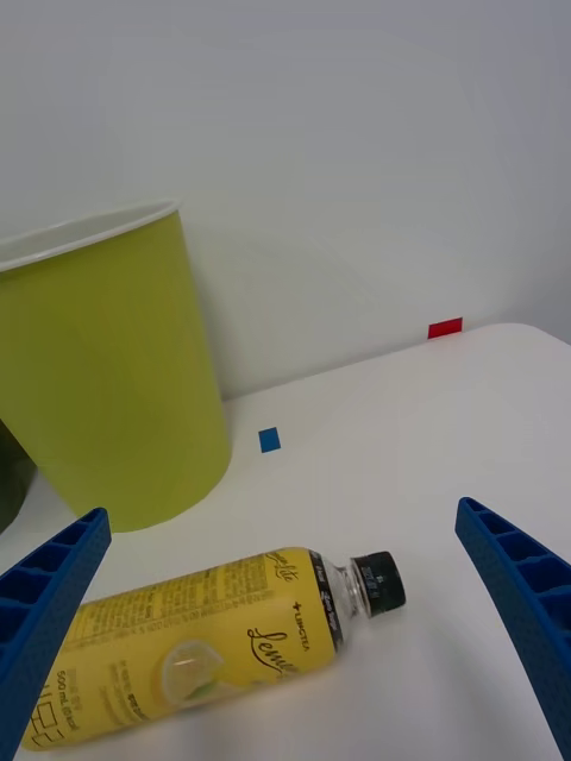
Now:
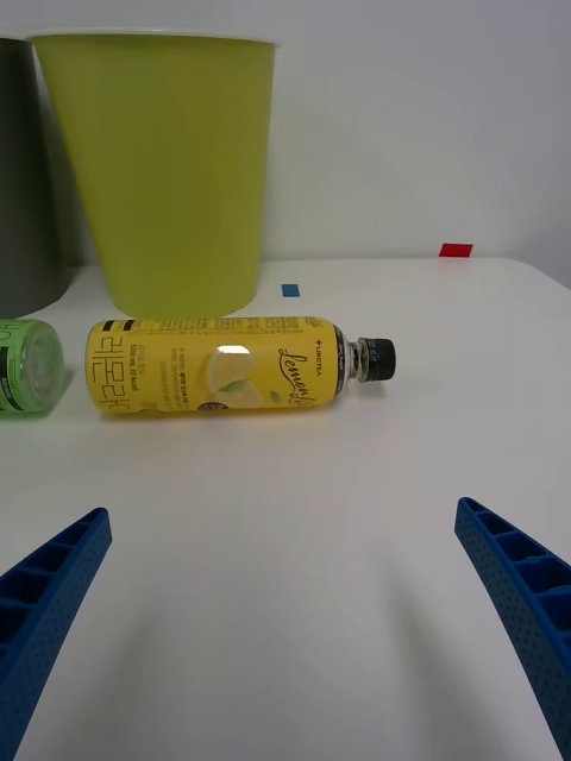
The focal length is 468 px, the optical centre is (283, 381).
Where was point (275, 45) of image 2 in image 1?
[177, 210]
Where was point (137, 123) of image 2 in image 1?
[28, 354]
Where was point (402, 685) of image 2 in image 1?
out of view
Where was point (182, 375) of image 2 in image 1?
[131, 697]
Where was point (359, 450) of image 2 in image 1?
[385, 739]
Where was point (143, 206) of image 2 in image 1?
[66, 429]
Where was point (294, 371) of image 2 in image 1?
[273, 654]
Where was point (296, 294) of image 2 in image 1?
[277, 444]
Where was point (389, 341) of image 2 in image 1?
[388, 555]
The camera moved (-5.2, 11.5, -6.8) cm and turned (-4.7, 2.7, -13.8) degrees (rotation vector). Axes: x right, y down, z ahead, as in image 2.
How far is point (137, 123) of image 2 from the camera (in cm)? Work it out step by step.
Match in image 1: (28, 354)
Lens distortion: small
With the camera's turn undone = (28, 354) rotated by (4.7, -2.7, 13.8) degrees = (14, 249)
Shift in y = 249 − 123 = 126 px
Pixels from centre = 249 − 381 = -132 px
Depth = (focal length × move down − pixels from centre × move ahead) / shift = (468 × 11.5 − (-132) × (-6.8)) / 126 = (5382 − 897.6) / 126 = 4484.4 / 126 = 35.6 cm
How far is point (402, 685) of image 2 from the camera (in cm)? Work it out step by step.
Match in image 1: out of view, so can't triangulate
Depth by eye ≈ 18.7 cm
